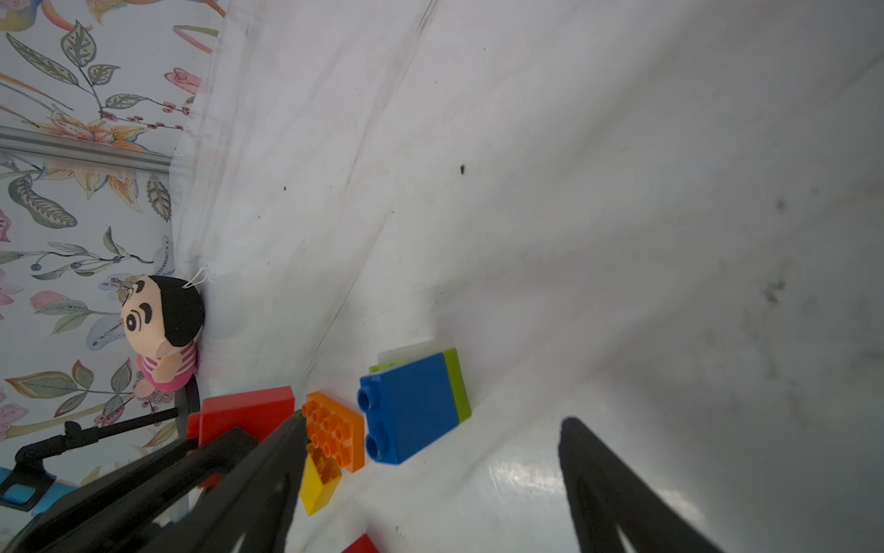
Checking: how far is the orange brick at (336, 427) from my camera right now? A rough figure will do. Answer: 21 cm.
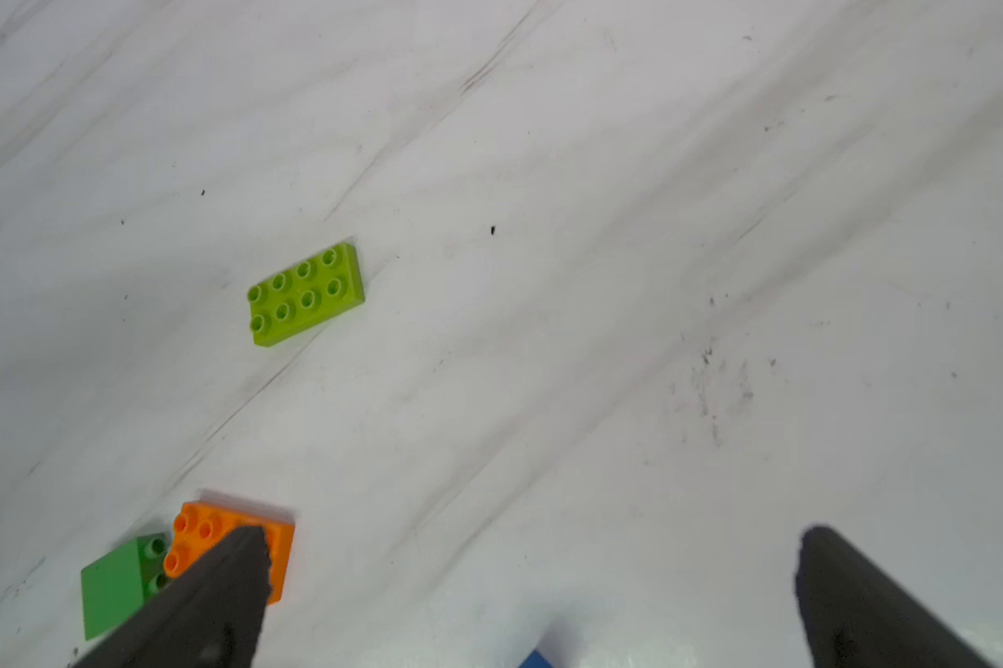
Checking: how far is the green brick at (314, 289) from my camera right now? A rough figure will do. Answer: 29 cm.
